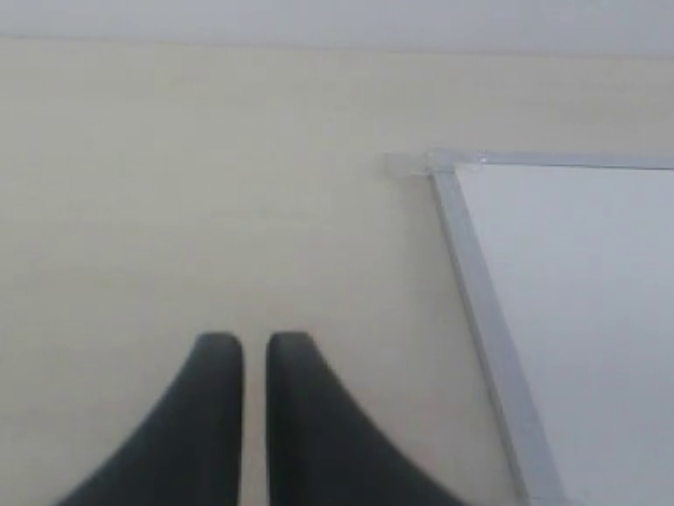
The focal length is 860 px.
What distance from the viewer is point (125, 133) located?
539 millimetres

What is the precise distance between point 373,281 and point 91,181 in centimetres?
17.9

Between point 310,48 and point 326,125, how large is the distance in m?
0.134

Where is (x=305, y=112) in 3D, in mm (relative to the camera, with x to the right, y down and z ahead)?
(-21, -95, 578)

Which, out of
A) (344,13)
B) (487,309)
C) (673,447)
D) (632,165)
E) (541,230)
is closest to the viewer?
(673,447)

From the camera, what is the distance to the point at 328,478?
0.080 m

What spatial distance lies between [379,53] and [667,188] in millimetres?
250

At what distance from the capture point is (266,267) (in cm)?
43.7

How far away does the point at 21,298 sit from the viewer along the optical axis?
40.5cm

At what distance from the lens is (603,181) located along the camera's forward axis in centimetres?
51.7

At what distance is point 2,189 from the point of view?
47.6 cm

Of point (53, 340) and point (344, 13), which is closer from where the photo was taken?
point (53, 340)

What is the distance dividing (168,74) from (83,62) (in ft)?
0.225

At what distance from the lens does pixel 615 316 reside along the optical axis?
1.376 feet

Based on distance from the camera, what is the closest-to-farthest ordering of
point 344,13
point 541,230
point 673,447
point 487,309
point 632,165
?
1. point 673,447
2. point 487,309
3. point 541,230
4. point 632,165
5. point 344,13

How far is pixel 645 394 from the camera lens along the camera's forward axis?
0.381m

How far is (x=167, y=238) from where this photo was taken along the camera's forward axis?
45.1 cm

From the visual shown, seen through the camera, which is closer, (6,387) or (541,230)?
(6,387)

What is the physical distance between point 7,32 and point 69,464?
44.3 cm

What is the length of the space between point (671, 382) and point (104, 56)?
0.449 metres

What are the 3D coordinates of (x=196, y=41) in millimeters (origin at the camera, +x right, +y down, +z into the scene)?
(-111, -168, 668)

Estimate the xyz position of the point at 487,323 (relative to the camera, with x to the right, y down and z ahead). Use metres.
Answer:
(0.069, 0.032, 0.410)

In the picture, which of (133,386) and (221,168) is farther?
(221,168)
